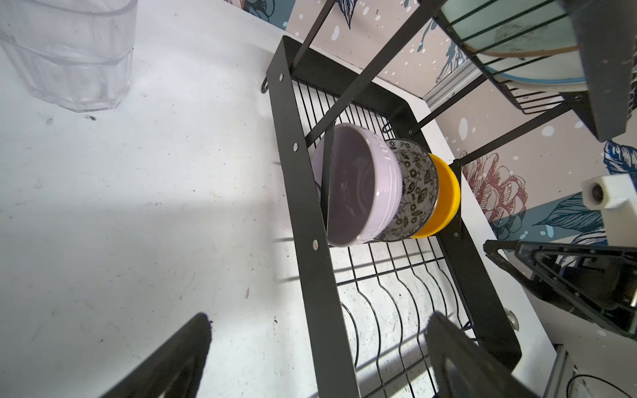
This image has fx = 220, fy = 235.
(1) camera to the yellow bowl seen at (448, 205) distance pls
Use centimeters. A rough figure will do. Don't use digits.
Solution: twenty-seven centimetres
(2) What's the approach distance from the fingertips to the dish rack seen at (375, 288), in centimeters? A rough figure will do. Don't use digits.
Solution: fourteen centimetres
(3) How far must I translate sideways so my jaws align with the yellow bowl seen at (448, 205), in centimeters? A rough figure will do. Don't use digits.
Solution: right sixteen centimetres
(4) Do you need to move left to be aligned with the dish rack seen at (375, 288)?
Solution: no
